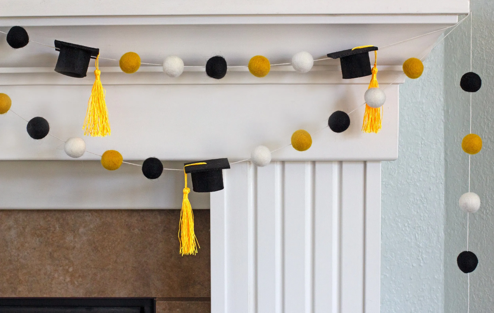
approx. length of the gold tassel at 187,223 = 11 cm.
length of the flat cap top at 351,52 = 6 cm.
